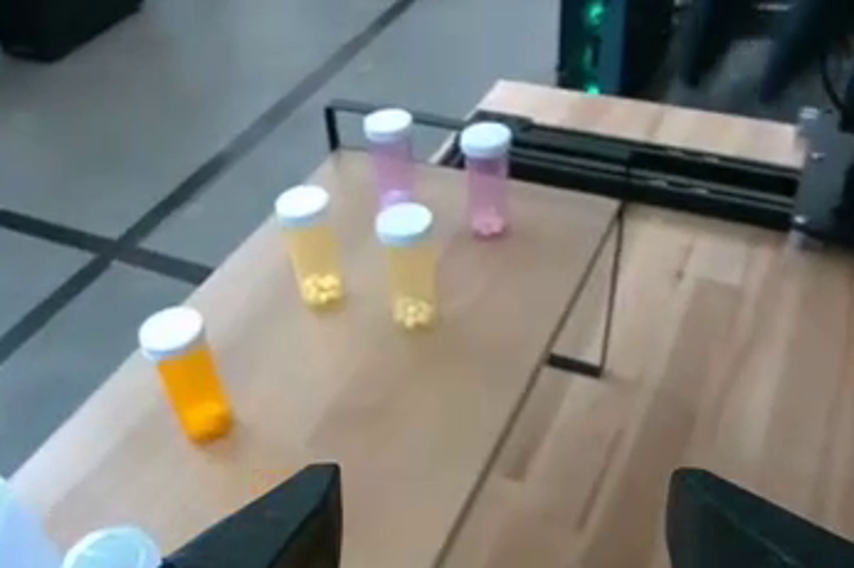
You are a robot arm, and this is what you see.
If motion from the yellow bottle located at (176, 346)'s position to the pink bottle located at (487, 137)'s position continued one more equal step, would it end up to the right or left of the pink bottle located at (487, 137)?
right
For the white cap located at (114, 554) to have a smaller x coordinate than the pink bottle located at (487, 137), which way must the x-axis increase across the image: right or left?
right
Starting at the camera, which would the arm touch after the longer straight move, the pink bottle located at (487, 137) or the white cap located at (114, 554)?
the pink bottle
Does dragging the white cap located at (114, 554) leftward take it away from the middle of the image?
yes
If the rule is 'grab the pink bottle located at (487, 137) unless it is closer to the camera than the white cap located at (114, 554)', should the pink bottle located at (487, 137) be grabbed?
yes
If the photo were rotated a quarter turn clockwise, would the yellow bottle located at (176, 346) end up nearer the top or bottom?
top
